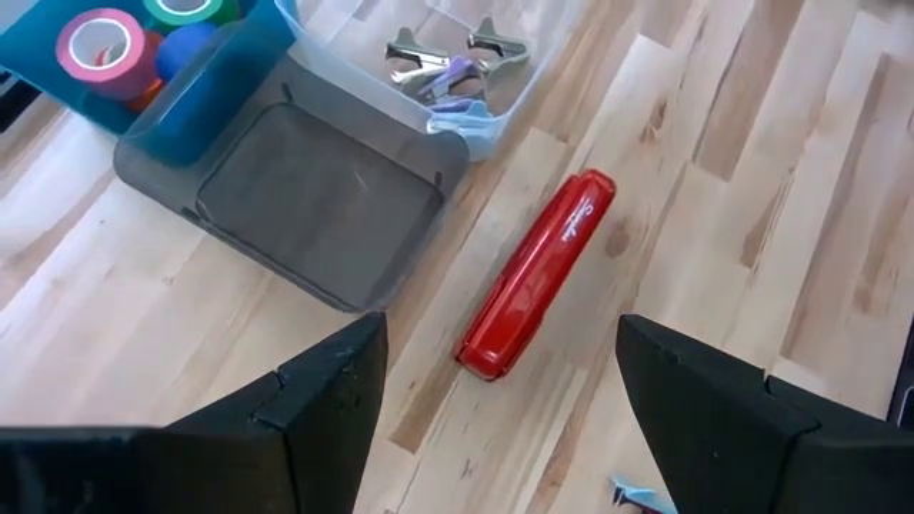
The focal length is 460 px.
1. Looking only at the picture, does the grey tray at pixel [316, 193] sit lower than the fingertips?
No.
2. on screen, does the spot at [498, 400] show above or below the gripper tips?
The spot at [498, 400] appears below the gripper tips in the 2D image.
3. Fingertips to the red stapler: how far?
209 mm from the fingertips.
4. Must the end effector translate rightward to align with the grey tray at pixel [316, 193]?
No.
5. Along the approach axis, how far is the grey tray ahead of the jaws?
Estimated 271 mm.
